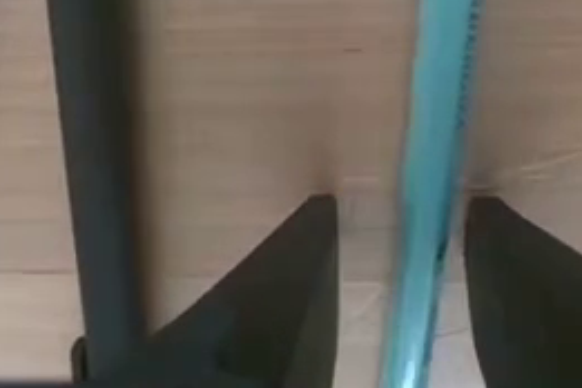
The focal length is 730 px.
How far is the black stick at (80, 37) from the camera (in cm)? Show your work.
Real size ≈ 1.0 cm
Opposite edges: (51, 41), (133, 32)
Size in the image = sqrt((133 - 51)^2 + (41 - 32)^2) = 82 px
Depth = focal length * real size / size in the image = 730 * 1.0 / 82 = 8.9 cm
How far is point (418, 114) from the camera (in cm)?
9.4
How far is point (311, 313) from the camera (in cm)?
6.9
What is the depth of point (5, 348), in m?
0.12
